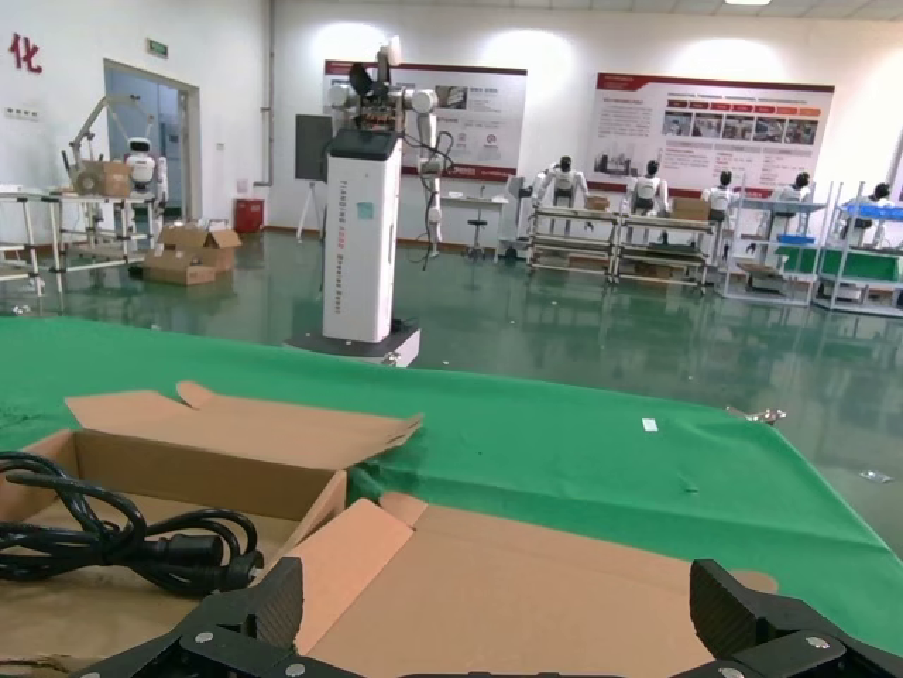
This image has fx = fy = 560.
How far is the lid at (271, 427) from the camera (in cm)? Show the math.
Actual size ~ 33.5 cm
Edges: (69, 398), (393, 446)
Apparent size = sqrt((393 - 69)**2 + (446 - 398)**2) = 328 px
Depth = focal length * actual size / apparent size = 560 * 33.5 / 328 = 57.2 cm
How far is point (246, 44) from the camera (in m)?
6.399
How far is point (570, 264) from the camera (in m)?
6.240
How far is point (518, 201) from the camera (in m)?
6.307
